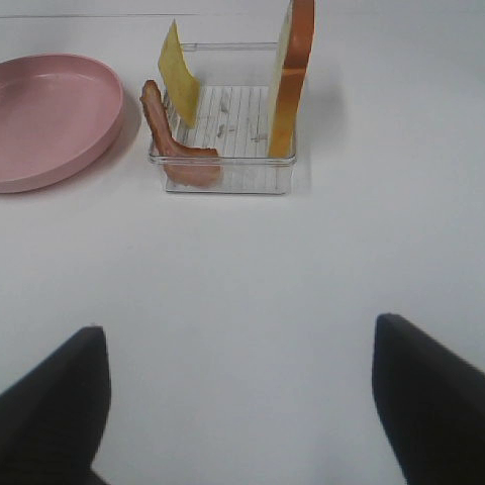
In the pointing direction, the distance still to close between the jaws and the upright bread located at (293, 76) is 34.3 cm.
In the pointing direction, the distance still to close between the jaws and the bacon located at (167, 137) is 36.7 cm.
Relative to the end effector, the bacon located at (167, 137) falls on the left.
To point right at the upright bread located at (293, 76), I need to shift 5.4 cm to the right and 4.2 cm up.
